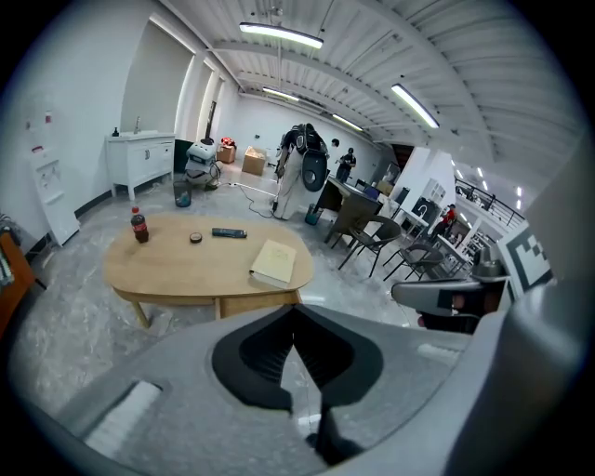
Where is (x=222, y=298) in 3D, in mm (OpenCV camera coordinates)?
(-286, 257, 512)

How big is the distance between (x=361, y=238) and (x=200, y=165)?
2.21 metres

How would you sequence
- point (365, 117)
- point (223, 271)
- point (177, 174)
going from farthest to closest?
point (365, 117) > point (177, 174) > point (223, 271)

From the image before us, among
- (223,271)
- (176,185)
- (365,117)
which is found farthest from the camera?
(365,117)

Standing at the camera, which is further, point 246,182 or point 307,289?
point 246,182

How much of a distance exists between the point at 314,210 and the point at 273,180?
200.9 centimetres

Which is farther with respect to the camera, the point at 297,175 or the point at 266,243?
the point at 297,175

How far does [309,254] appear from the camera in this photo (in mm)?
788

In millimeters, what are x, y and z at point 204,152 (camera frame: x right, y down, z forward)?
(-1108, -1064, 1452)

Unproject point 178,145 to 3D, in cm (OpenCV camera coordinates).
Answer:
(-196.4, -155.5, 175.3)

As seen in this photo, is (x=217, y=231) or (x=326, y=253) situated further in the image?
(x=326, y=253)

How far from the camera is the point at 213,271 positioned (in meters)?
0.49

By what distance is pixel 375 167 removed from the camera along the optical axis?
5.11 meters

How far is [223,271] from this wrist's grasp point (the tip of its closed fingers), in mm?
492

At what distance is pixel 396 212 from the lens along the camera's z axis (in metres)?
3.32

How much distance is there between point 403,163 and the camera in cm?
423.4

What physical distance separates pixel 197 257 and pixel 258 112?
549.1 centimetres

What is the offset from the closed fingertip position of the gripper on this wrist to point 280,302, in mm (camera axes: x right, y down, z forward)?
(-65, 251, 494)

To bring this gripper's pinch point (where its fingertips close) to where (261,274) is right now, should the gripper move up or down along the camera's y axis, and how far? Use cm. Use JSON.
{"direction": "down", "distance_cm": 9.4}

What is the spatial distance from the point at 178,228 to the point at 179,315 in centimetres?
52.2

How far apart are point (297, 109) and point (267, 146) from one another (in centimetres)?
168.9

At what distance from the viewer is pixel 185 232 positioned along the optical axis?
0.59 m

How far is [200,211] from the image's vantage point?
1.51 metres

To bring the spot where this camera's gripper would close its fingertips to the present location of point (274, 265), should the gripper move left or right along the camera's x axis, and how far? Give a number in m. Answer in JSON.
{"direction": "left", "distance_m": 0.082}

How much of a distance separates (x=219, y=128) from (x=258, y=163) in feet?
7.00

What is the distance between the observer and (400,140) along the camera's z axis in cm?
339.7

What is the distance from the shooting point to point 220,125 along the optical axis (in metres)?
3.61
